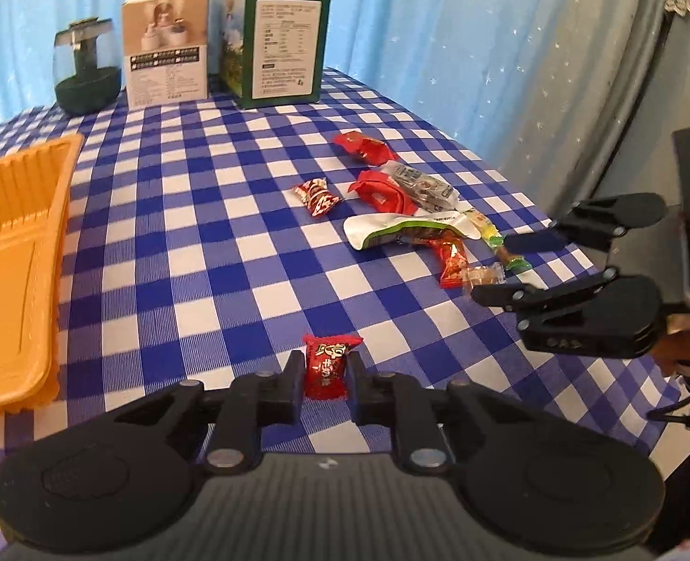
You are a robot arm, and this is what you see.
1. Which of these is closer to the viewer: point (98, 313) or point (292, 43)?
Point (98, 313).
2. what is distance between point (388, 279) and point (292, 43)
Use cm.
Around 37.1cm.
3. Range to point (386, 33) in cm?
Around 69.4cm.
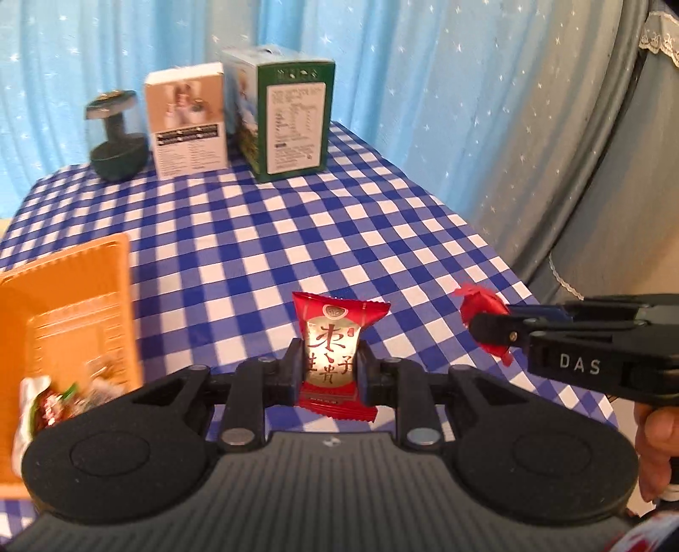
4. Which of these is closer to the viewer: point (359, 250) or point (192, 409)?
Point (192, 409).
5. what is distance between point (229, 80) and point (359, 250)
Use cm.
Around 40.7cm.
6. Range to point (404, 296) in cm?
Around 37.9cm.
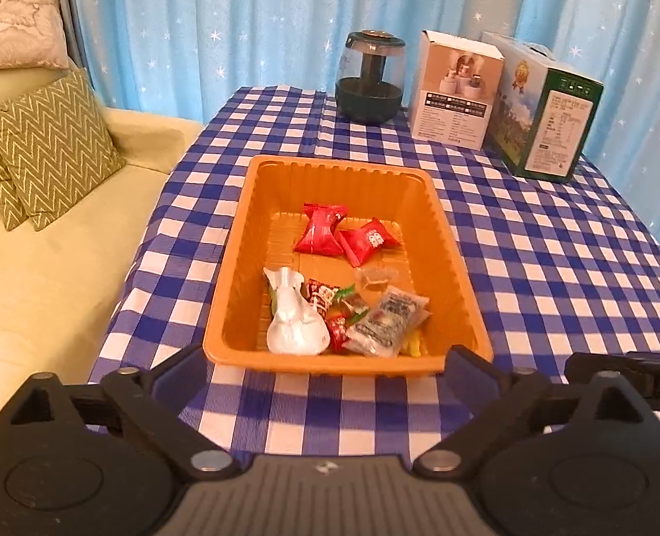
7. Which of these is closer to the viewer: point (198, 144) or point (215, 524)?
Point (215, 524).
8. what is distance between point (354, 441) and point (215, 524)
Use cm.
Around 26.4cm.
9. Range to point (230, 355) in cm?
Around 26.0cm.
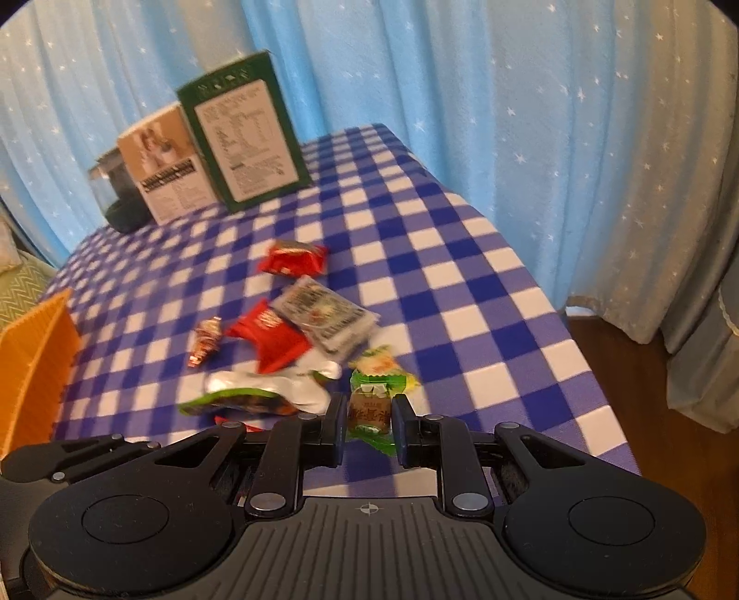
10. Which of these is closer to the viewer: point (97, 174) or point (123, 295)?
Point (123, 295).
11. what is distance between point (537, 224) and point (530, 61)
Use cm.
Around 40.2cm.
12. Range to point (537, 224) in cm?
Around 76.2cm.
